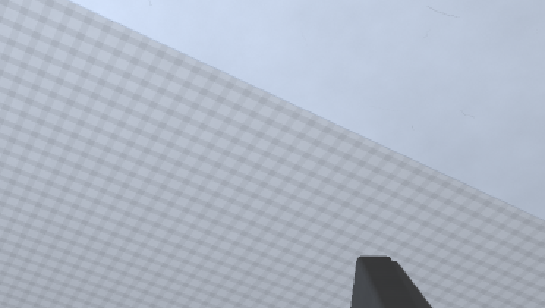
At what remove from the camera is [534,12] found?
445 millimetres

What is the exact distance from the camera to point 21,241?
147.8cm

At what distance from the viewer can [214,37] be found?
439mm

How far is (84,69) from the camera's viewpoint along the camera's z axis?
3.974 ft

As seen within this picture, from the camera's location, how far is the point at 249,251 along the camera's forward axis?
5.033 ft

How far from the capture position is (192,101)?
127.2cm

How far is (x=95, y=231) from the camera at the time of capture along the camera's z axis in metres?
1.470

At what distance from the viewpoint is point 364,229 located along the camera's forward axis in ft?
4.949
